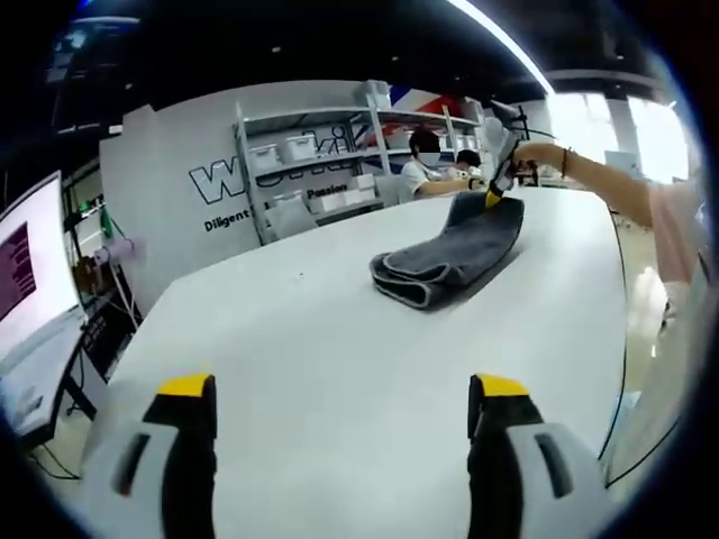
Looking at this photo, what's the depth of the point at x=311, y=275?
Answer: 554 mm.
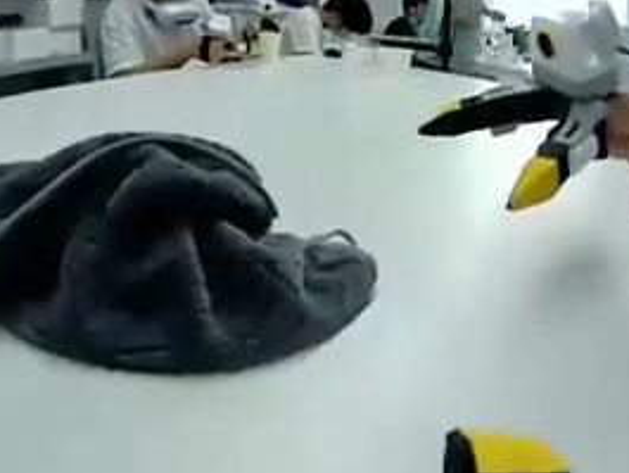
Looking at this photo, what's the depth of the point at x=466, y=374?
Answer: 275 mm.
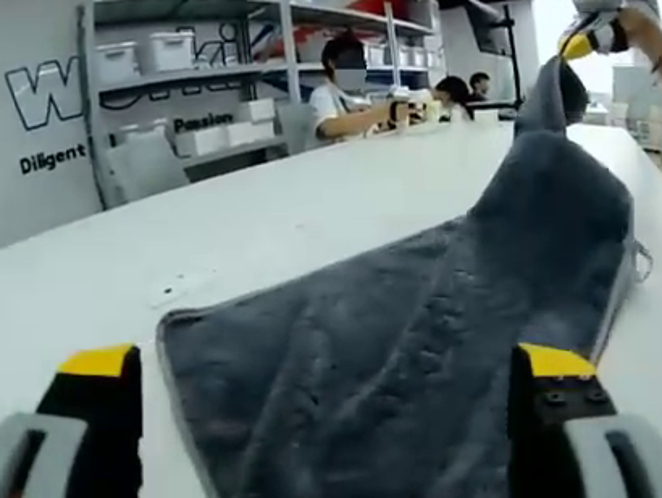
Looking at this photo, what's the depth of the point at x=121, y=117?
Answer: 1919 mm.
